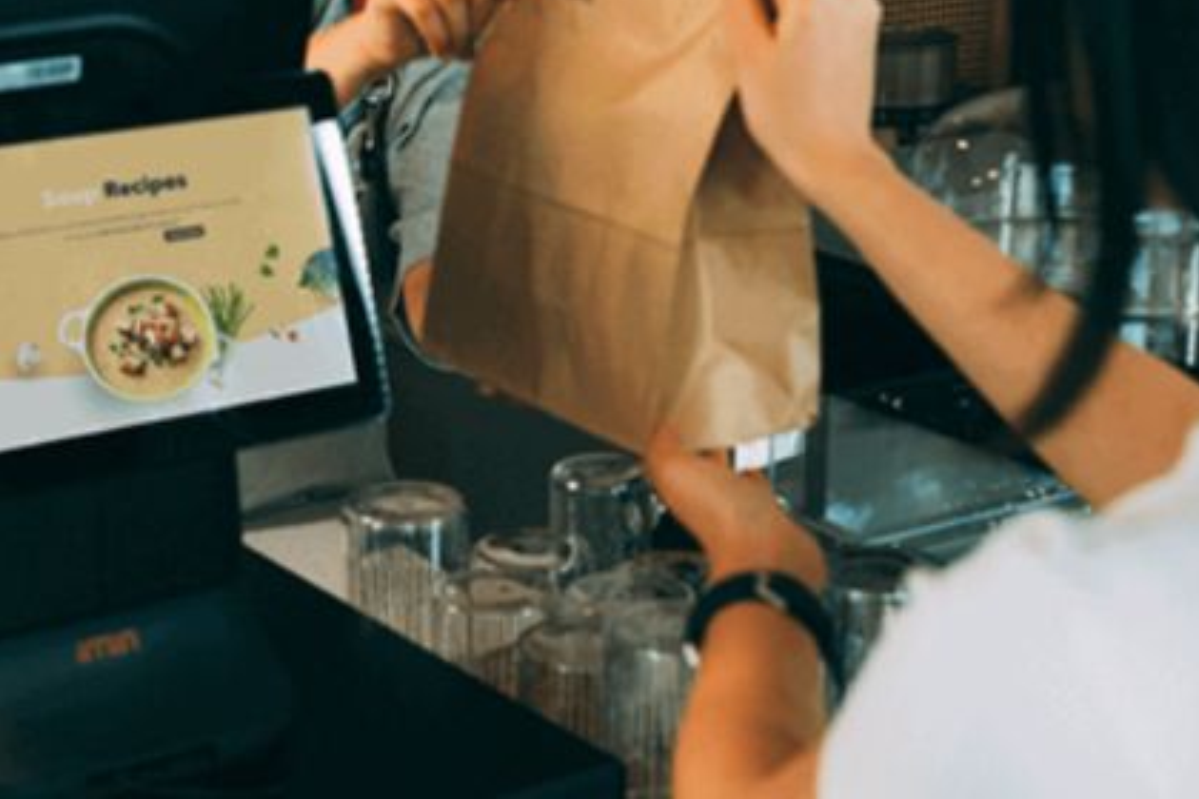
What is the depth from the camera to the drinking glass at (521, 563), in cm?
151.9
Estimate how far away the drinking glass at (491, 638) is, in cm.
149.2
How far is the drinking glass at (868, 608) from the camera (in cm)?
140.8
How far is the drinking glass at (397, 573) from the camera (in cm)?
155.9
